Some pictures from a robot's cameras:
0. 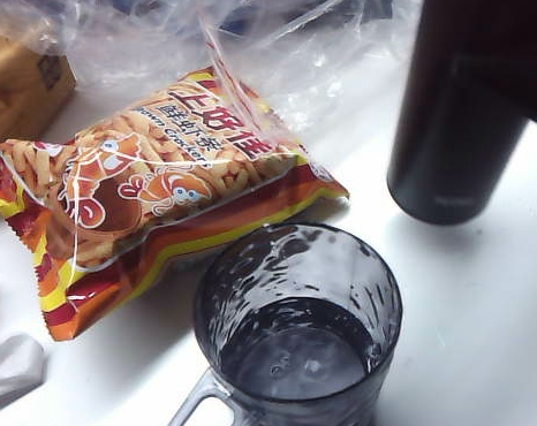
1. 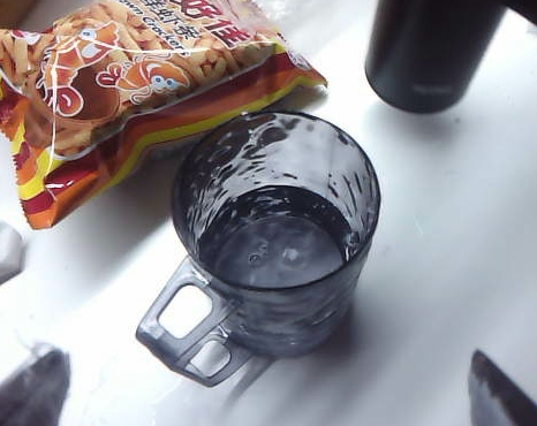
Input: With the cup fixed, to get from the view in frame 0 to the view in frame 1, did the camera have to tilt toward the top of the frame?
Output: no
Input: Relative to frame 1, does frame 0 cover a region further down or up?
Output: up
